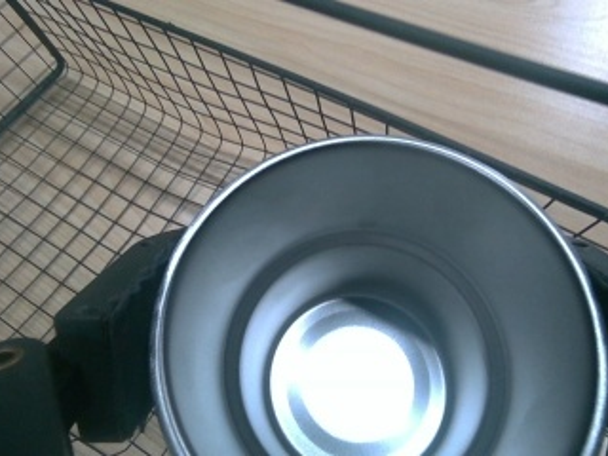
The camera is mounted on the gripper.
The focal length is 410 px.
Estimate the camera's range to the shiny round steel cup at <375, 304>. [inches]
approximately 4.1 inches
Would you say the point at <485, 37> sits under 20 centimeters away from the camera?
no
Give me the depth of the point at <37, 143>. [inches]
approximately 9.4 inches
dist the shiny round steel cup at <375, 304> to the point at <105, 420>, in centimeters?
approximately 6.3 centimeters
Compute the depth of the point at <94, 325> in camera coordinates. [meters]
approximately 0.063 meters
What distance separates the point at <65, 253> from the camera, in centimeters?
approximately 20.7 centimeters
